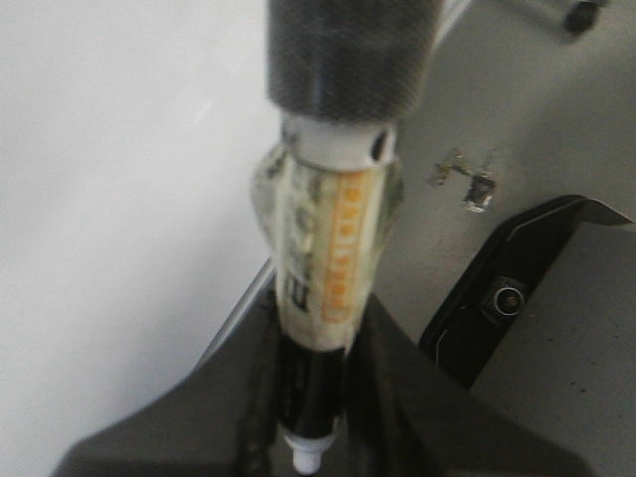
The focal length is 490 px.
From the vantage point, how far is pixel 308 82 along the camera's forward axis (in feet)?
0.212

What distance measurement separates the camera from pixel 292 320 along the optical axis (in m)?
0.096

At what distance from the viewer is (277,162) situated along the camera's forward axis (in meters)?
0.084

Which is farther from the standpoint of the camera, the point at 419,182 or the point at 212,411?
the point at 419,182

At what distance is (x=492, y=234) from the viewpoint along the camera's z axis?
0.999m

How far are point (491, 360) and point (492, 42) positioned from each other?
26.05 inches

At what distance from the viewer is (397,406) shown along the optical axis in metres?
0.073

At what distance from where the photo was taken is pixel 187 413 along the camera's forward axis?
6.8cm

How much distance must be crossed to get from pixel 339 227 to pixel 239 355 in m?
0.030

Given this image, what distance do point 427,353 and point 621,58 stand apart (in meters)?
0.728

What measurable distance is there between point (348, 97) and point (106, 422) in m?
0.276

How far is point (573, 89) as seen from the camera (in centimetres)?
101.9

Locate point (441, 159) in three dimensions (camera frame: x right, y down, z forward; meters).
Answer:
(0.260, -0.121, 1.033)

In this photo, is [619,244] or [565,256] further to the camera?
[565,256]

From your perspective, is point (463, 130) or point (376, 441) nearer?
point (376, 441)

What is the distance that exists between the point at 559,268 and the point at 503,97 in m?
0.412

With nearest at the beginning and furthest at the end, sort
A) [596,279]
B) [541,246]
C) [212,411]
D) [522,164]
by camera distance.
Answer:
[212,411] → [596,279] → [541,246] → [522,164]

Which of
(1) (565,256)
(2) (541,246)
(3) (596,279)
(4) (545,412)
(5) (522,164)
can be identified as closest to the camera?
(4) (545,412)

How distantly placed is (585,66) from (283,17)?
114.7 centimetres

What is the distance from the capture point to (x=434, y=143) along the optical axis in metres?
1.039

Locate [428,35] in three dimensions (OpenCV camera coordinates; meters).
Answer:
(0.015, -0.024, 0.065)

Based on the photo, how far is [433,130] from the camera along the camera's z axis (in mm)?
1042

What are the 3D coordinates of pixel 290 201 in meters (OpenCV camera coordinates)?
(-0.005, -0.003, 0.082)
